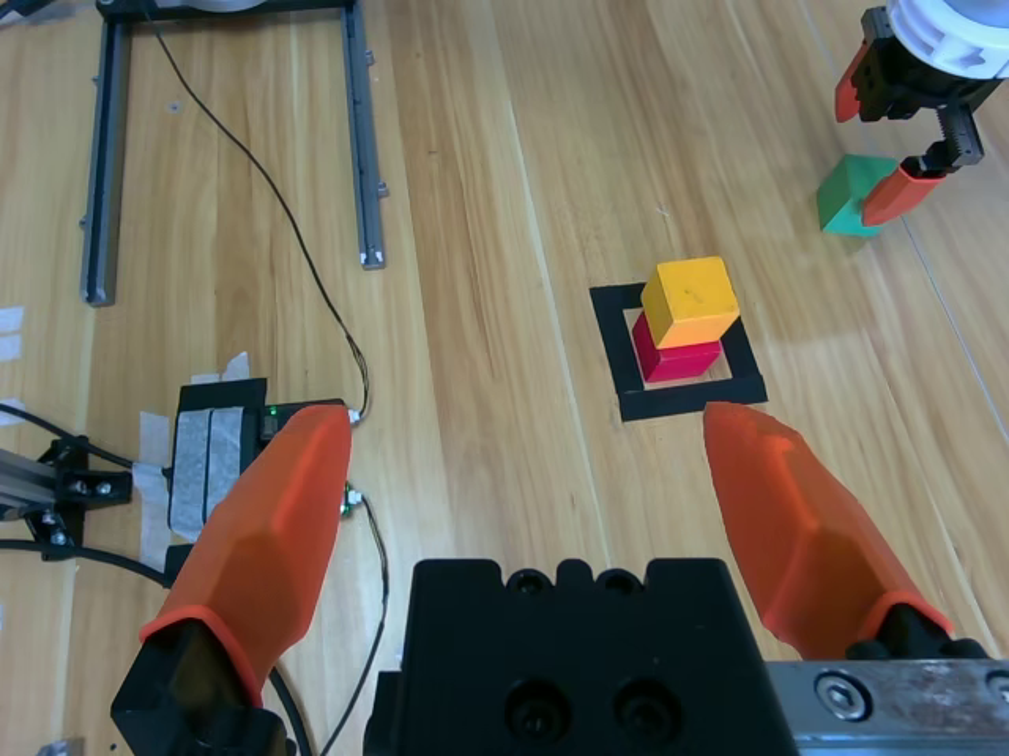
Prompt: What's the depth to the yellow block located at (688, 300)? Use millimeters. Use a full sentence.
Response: In camera coordinates, the yellow block located at (688, 300) has a depth of 351 mm.

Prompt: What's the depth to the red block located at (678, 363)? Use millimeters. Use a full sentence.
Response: In camera coordinates, the red block located at (678, 363) has a depth of 392 mm.

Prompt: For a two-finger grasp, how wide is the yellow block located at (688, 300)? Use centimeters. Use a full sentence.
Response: Side to side, the width of the yellow block located at (688, 300) is about 5.2 cm.

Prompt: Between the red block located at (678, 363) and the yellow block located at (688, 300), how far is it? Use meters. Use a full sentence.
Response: The yellow block located at (688, 300) and the red block located at (678, 363) sit about 0.053 m from each other.

